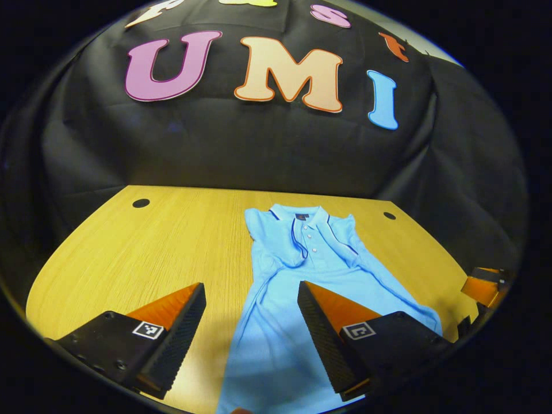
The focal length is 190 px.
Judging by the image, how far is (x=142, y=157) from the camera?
44.3 cm

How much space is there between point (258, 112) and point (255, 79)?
118 millimetres

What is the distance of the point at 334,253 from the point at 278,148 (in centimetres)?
36.6

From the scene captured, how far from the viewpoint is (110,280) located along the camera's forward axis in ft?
0.627

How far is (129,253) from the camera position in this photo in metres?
0.261

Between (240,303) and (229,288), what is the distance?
0.115 ft

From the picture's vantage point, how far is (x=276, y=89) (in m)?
0.416

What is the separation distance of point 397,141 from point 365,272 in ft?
1.932

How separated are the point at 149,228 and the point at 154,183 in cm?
25.4

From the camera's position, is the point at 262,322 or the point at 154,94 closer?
the point at 262,322

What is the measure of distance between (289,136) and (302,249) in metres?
0.366

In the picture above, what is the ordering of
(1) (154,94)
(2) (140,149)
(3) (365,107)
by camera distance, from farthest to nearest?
(3) (365,107), (2) (140,149), (1) (154,94)

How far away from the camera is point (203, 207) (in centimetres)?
45.7

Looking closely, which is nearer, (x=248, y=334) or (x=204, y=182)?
(x=248, y=334)

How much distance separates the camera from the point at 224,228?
394 mm

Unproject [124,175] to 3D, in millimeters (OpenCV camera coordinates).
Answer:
(-510, -127, 459)

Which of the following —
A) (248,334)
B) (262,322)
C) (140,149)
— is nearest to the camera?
(248,334)

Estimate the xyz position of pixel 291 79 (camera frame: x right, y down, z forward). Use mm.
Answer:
(59, -412, 402)

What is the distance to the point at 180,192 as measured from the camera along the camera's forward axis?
1.683ft

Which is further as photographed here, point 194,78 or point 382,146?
point 382,146

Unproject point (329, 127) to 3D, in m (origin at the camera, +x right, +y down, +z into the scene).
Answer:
(0.173, -0.276, 0.506)

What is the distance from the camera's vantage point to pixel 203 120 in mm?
428

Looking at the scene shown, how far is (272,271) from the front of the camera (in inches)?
11.34
